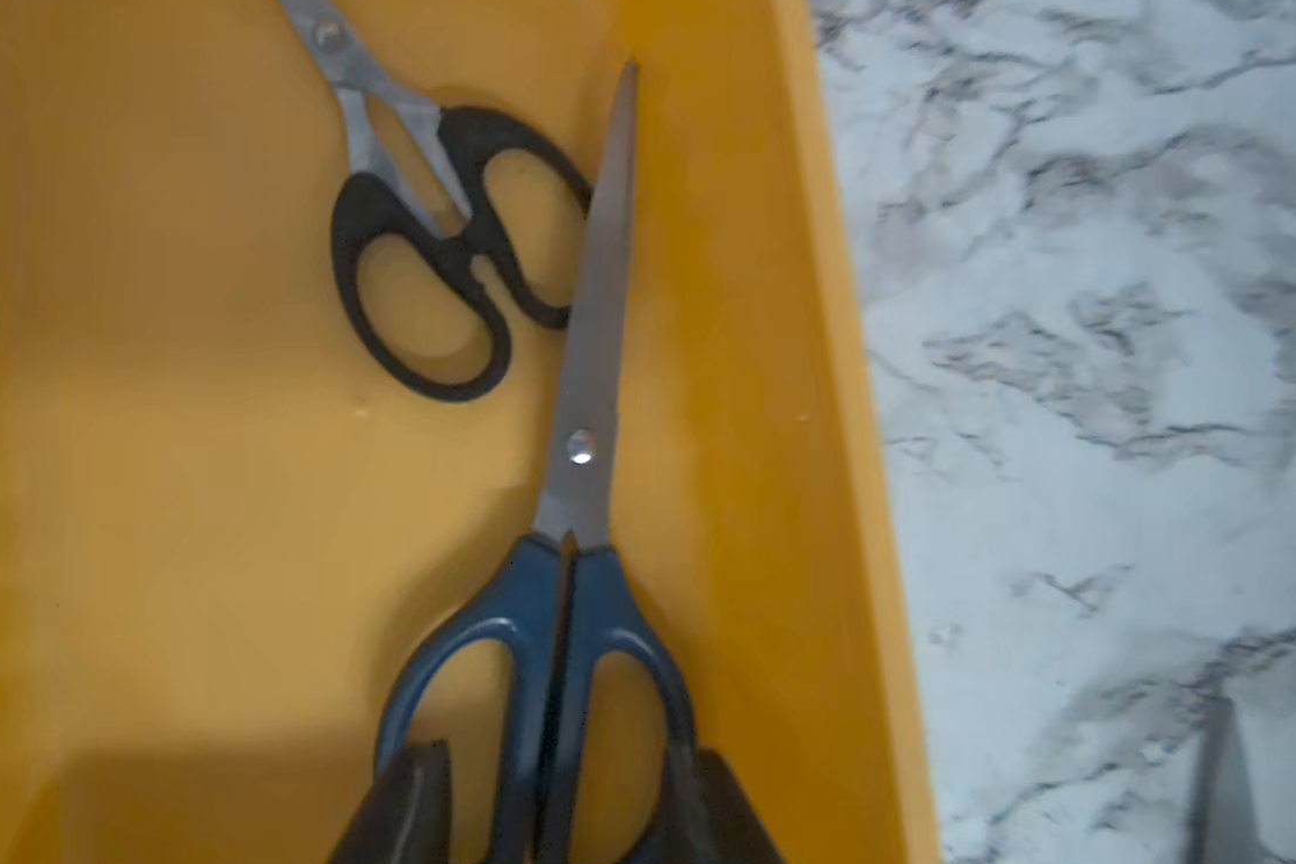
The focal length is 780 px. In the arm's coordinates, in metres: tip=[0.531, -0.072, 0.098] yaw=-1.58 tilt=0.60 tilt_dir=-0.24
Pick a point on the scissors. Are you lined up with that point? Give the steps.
Scissors: at (460, 138)
Spot straight below the gripper: (500, 640)
Offset right in the picture ≈ -0.010 m
Offset up in the picture ≈ 0.102 m
Picture right, in the arm's axes = (cos(yaw), sin(yaw)) = (cos(-1.58), sin(-1.58)) = (-0.009, -1.000)
Picture up, in the arm's axes = (-sin(yaw), cos(yaw)) = (1.000, -0.009)
Move = offset right × picture right + offset up × picture up = -0.010 × (-0.009, -1.000) + 0.102 × (1.000, -0.009) = (0.102, 0.009) m
Goal = tip + move = (0.531, -0.072) + (0.102, 0.009) = (0.633, -0.063) m
Length of the move = √(0.102² + 0.009²) = 0.102 m
Lined up (within 0.02 m)? 0.102 ≥ 0.02, so no
